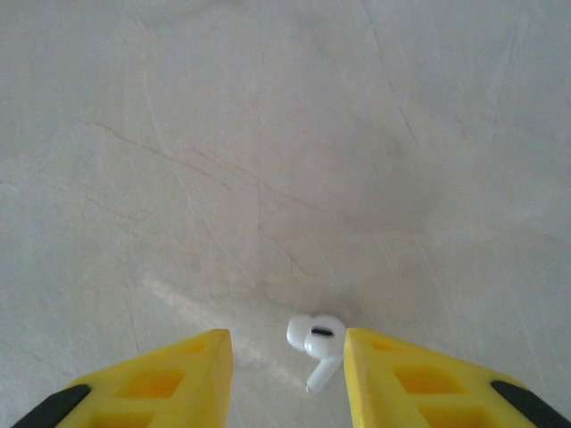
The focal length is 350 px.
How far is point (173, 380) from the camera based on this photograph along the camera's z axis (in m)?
0.070

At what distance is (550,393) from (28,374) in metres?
0.227

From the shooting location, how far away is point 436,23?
11.1 centimetres

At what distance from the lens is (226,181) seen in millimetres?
135

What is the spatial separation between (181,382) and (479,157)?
0.109m

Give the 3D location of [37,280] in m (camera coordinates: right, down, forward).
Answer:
(-0.116, 0.031, 0.165)

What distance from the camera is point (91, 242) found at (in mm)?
154

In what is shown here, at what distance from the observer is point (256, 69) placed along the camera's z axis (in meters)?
0.126

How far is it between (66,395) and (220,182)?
8.8 centimetres

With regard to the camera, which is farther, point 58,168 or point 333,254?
point 58,168

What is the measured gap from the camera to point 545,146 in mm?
109

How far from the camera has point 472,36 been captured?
109 mm

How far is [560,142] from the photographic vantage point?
108mm

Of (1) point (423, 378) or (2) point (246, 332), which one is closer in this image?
(1) point (423, 378)

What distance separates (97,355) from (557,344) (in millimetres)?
186

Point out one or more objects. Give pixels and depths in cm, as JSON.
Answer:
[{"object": "white earbud", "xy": [317, 343], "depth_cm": 12.9}, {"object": "counter", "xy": [268, 134], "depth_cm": 12.9}]

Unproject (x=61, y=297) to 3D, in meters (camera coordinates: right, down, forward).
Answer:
(-0.103, 0.039, 0.163)

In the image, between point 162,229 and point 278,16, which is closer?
point 278,16
